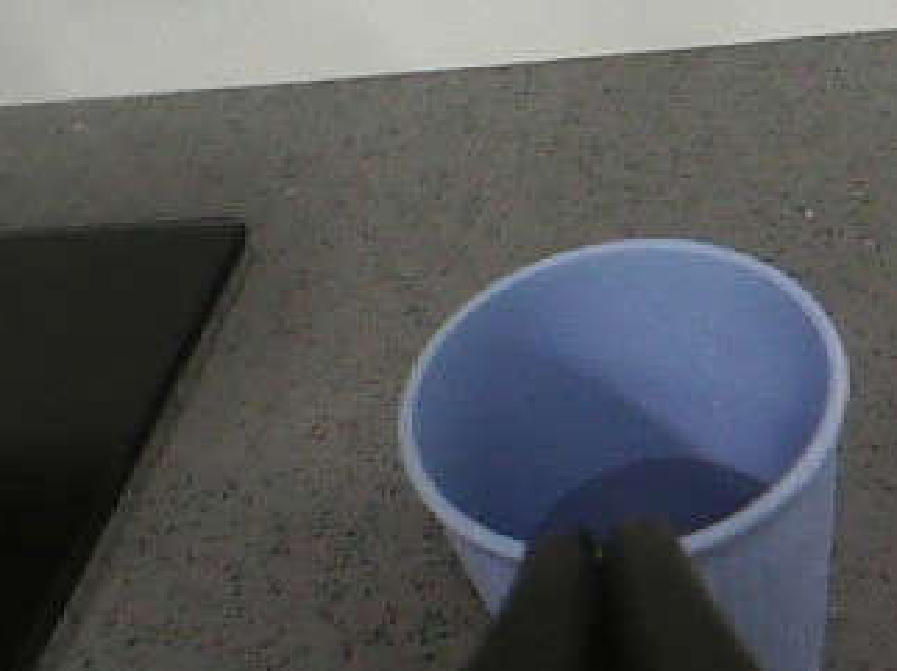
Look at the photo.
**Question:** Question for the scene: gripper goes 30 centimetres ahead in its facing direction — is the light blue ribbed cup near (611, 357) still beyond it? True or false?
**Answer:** False.

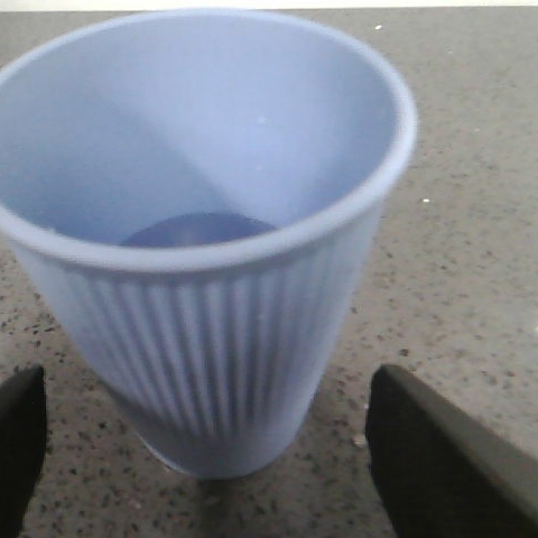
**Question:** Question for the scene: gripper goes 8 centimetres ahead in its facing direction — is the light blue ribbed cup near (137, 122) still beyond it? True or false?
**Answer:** False.

